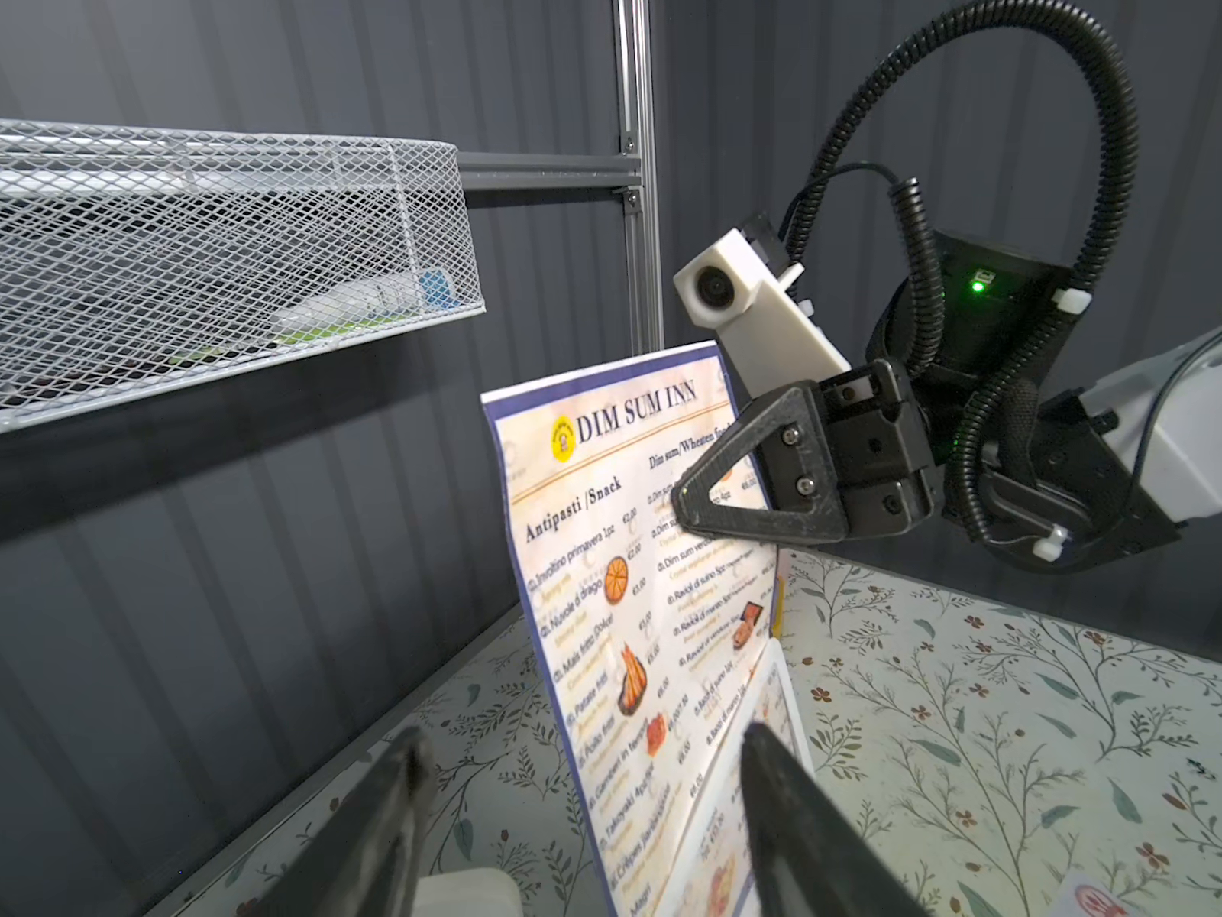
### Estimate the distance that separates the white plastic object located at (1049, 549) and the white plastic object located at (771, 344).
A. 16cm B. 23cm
A.

